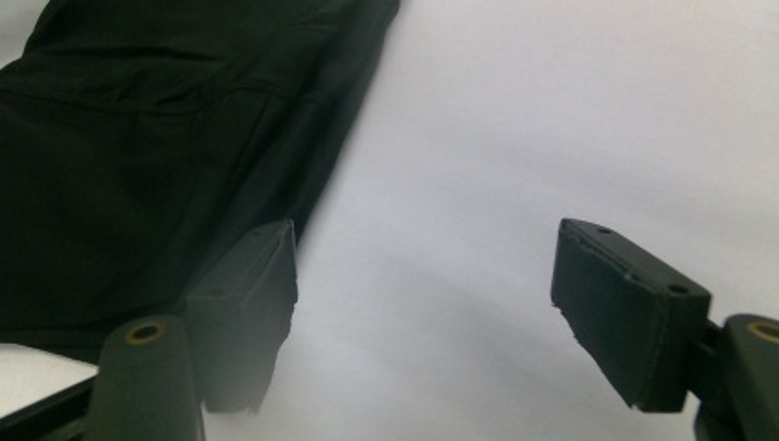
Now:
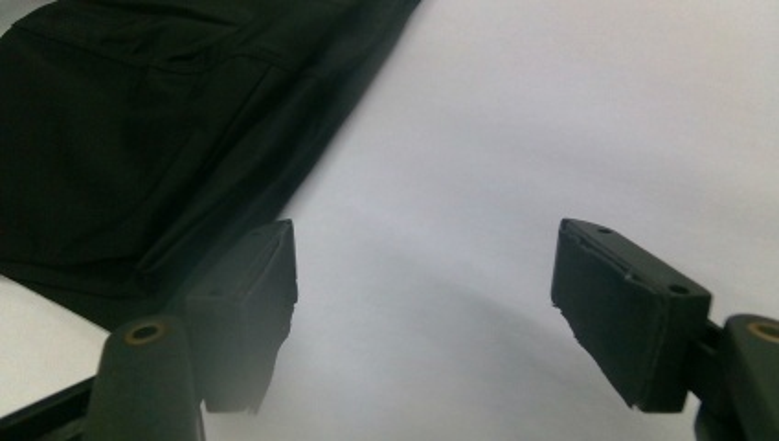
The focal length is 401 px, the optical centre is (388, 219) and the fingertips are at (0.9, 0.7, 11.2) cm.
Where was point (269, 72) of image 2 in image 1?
[269, 102]
